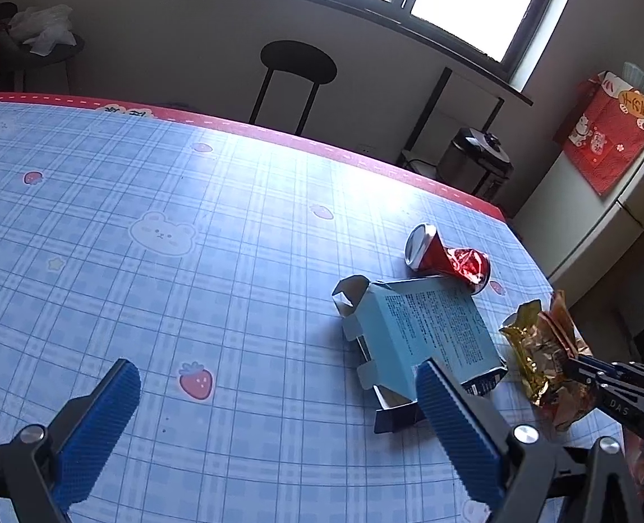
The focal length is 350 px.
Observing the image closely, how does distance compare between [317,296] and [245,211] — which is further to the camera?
[245,211]

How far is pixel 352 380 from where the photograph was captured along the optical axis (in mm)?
274

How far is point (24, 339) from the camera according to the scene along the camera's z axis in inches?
7.25

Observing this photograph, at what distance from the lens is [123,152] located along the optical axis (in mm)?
363

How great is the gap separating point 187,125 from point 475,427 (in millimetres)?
499

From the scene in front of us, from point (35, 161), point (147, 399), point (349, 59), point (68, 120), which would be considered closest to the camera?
point (147, 399)

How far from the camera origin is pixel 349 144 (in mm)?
1424

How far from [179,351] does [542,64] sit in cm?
181.4

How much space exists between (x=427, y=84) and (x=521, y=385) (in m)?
1.268

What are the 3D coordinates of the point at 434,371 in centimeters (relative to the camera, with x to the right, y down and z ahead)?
(3.5, 3.3, 9.8)

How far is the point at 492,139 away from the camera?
45.57 inches

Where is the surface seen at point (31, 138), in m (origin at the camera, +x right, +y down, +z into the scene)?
(-0.386, -0.173, 0.321)

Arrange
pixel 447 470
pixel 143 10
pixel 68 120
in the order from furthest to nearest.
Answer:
pixel 143 10 > pixel 68 120 > pixel 447 470

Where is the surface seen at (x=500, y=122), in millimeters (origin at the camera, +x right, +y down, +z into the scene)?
(878, -663, 1417)

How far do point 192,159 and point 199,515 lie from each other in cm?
38.1

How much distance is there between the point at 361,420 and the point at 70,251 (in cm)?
29.0

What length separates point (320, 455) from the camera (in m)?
0.222

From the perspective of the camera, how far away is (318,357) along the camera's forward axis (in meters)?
0.278

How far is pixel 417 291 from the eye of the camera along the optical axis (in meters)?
0.326

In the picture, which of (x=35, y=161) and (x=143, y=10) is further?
(x=143, y=10)

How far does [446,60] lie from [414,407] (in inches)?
54.28

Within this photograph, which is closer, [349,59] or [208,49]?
[208,49]

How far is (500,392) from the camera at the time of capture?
12.62 inches
